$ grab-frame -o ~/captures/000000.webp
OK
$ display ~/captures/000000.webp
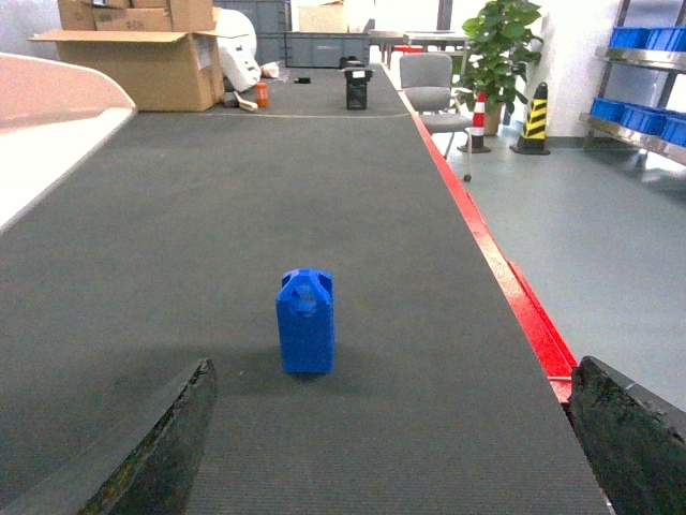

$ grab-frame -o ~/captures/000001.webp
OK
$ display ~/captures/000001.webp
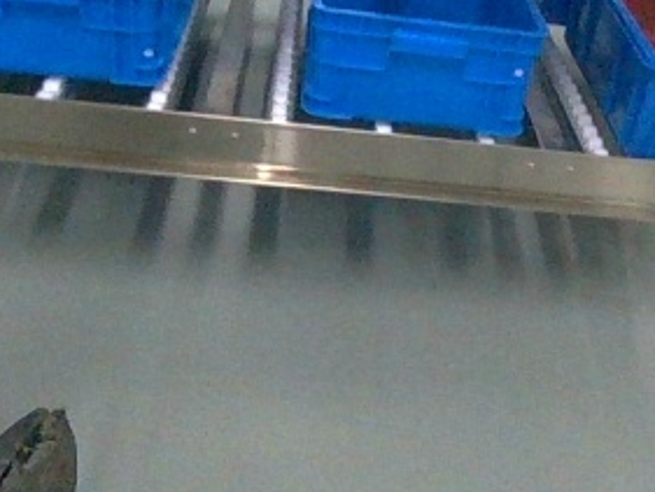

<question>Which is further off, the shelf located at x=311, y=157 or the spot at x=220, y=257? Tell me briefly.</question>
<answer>the spot at x=220, y=257</answer>
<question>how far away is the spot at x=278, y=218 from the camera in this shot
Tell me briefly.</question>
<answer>Maybe 65.4 in.</answer>
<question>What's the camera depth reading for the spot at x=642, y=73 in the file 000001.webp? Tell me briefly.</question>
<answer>Estimated at 49.7 in.</answer>
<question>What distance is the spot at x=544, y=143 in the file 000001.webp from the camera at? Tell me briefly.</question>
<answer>51.2 in from the camera.</answer>
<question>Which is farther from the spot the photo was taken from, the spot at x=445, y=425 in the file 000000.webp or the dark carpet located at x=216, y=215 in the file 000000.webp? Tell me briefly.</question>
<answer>I'd go with the dark carpet located at x=216, y=215 in the file 000000.webp.</answer>
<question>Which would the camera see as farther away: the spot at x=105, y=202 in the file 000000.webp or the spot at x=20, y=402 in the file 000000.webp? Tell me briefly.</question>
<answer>My answer is the spot at x=105, y=202 in the file 000000.webp.</answer>
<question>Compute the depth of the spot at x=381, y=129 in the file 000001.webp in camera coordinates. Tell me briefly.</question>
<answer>Estimated at 51.7 in.</answer>
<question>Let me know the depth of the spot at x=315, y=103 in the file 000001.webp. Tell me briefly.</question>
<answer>Depth: 51.1 in.</answer>
